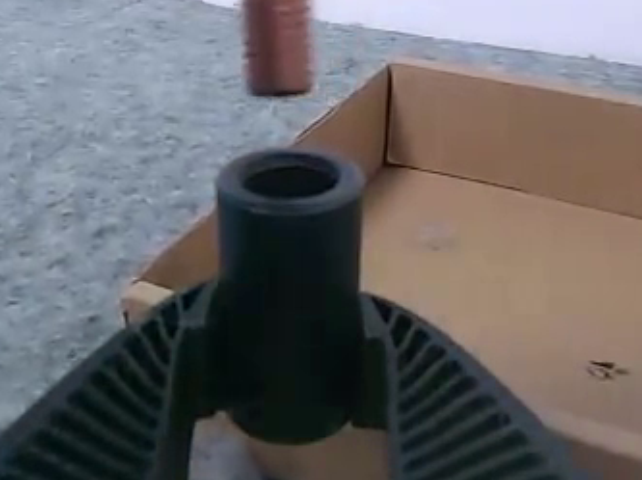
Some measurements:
range to the box ... 307 millimeters.
the black sleeve width ... 20 millimeters.
physical length of the black sleeve ... 42 millimeters.
range to the black sleeve ... 113 millimeters.
